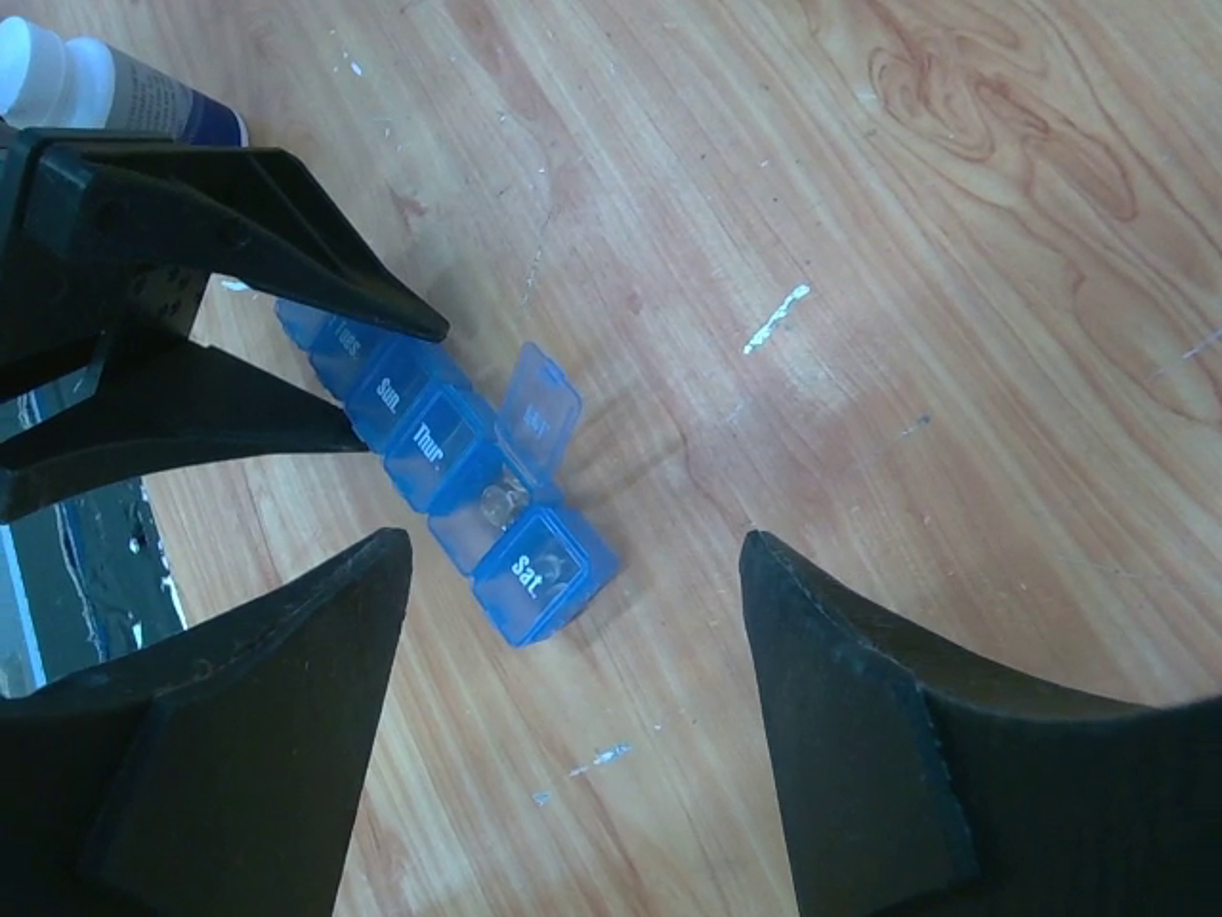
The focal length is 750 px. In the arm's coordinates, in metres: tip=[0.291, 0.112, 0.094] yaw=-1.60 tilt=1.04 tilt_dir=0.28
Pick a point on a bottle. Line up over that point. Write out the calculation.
Bottle: pixel (58, 85)
Spot straight below the gripper: (711, 543)
Gap right in the image ≈ -0.231 m
Gap up in the image ≈ 0.170 m
Image right, in the arm's axes = (cos(yaw), sin(yaw)) = (cos(-1.60), sin(-1.60)) = (-0.029, -1.000)
Image up, in the arm's axes = (-sin(yaw), cos(yaw)) = (1.000, -0.029)
Move = gap right × image right + gap up × image up = -0.231 × (-0.029, -1.000) + 0.170 × (1.000, -0.029) = (0.177, 0.226) m
New position = tip + move = (0.291, 0.112) + (0.177, 0.226) = (0.468, 0.338) m
Length of the move = √(0.177² + 0.226²) = 0.287 m
Lined up to begin with (within 0.02 m)? 0.287 ≥ 0.02, so no
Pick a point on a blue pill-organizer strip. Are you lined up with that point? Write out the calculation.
Blue pill-organizer strip: pixel (472, 467)
Spot straight below the gripper: (711, 543)
Gap right in the image ≈ -0.075 m
Gap up in the image ≈ 0.024 m
Image right, in the arm's axes = (cos(yaw), sin(yaw)) = (cos(-1.60), sin(-1.60)) = (-0.029, -1.000)
Image up, in the arm's axes = (-sin(yaw), cos(yaw)) = (1.000, -0.029)
Move = gap right × image right + gap up × image up = -0.075 × (-0.029, -1.000) + 0.024 × (1.000, -0.029) = (0.026, 0.074) m
New position = tip + move = (0.291, 0.112) + (0.026, 0.074) = (0.317, 0.186) m
Length of the move = √(0.026² + 0.074²) = 0.078 m
Lined up (within 0.02 m)? 0.078 ≥ 0.02, so no
